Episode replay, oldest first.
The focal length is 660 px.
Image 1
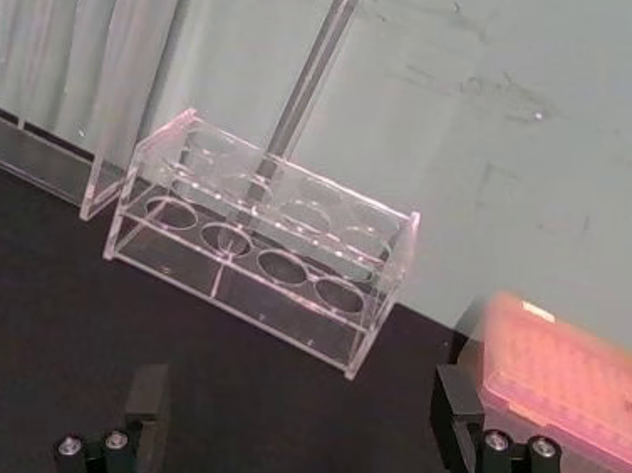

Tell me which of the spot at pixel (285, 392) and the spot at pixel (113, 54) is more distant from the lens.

Probably the spot at pixel (113, 54).

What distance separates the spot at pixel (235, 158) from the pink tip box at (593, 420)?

Roughly 24.8 centimetres in a straight line.

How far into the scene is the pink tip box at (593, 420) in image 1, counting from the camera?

Looks like 33.3 centimetres.

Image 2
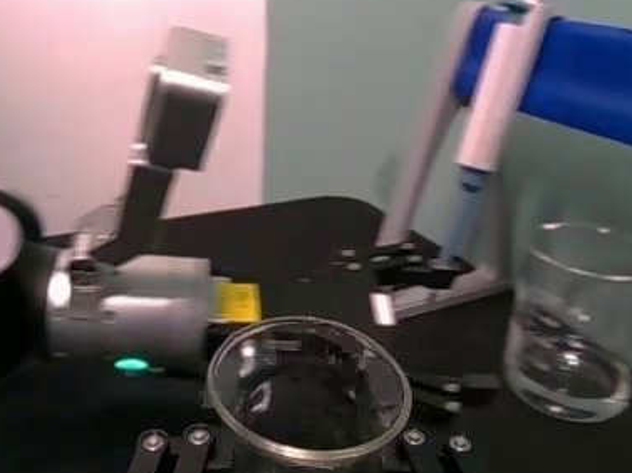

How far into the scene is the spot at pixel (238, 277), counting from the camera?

Around 64.3 centimetres.

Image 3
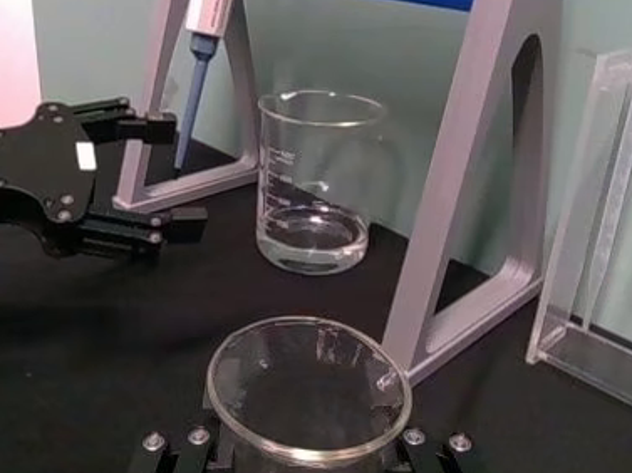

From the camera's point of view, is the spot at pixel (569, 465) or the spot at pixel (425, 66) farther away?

I think the spot at pixel (425, 66).

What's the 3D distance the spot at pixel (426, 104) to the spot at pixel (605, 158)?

Straight line: 16.9 centimetres.

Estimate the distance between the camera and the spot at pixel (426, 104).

Looks like 51.0 centimetres.

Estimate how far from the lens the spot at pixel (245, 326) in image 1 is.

Roughly 36.7 centimetres.

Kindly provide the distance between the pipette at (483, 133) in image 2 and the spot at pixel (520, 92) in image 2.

I get 3.8 centimetres.

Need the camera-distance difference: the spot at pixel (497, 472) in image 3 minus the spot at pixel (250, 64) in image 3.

-24.6 centimetres, approximately.

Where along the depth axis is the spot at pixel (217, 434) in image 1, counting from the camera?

Roughly 30.4 centimetres from the viewpoint.

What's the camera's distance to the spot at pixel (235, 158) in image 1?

Maybe 42.4 centimetres.

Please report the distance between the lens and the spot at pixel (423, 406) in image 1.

37.4 centimetres, roughly.

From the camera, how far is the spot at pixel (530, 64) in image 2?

Its depth is about 45.8 centimetres.

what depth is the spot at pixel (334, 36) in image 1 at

Around 37.8 centimetres.

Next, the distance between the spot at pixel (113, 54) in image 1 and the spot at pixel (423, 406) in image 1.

That's roughly 28.7 centimetres.

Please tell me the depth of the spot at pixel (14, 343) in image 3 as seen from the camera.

Estimated at 38.6 centimetres.

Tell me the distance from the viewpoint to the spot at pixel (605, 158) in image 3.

Around 37.0 centimetres.

